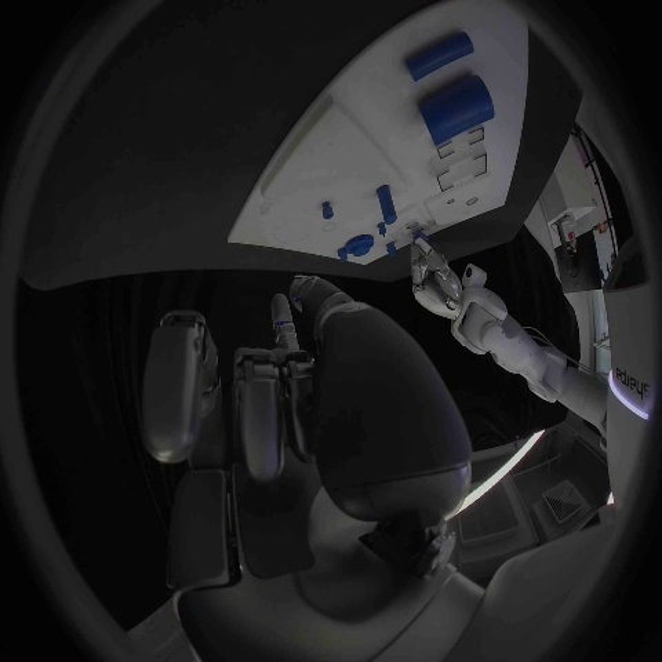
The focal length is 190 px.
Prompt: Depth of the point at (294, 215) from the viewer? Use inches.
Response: 9.5 in

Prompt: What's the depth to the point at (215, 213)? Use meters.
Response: 0.194 m

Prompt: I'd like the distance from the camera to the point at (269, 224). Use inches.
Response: 9.6 in

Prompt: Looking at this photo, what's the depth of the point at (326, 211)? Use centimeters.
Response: 21.1 cm

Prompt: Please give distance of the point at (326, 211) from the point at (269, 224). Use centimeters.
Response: 8.8 cm

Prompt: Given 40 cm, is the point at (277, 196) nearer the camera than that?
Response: yes

